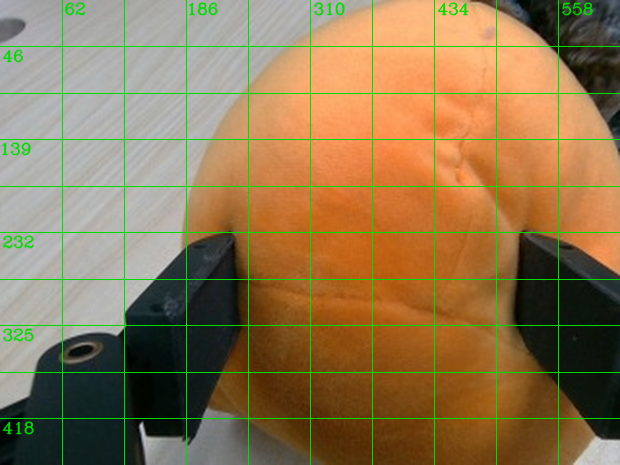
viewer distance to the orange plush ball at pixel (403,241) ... 8 cm
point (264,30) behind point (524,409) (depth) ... 23 cm
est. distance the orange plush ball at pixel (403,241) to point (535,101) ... 4 cm
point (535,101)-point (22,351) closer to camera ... Point (535,101)
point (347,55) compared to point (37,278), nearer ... Point (347,55)
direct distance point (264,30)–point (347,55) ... 25 cm
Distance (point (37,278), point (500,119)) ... 20 cm
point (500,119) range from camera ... 8 cm
